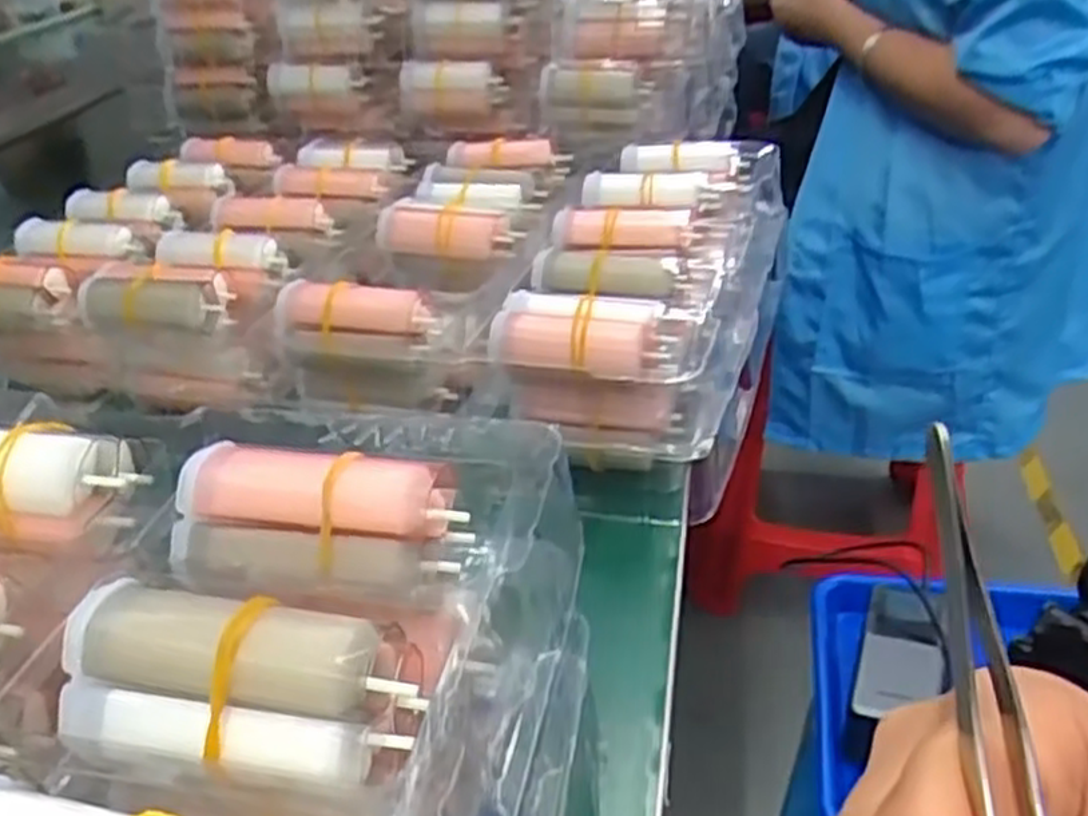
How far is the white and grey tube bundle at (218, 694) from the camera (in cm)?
19.1
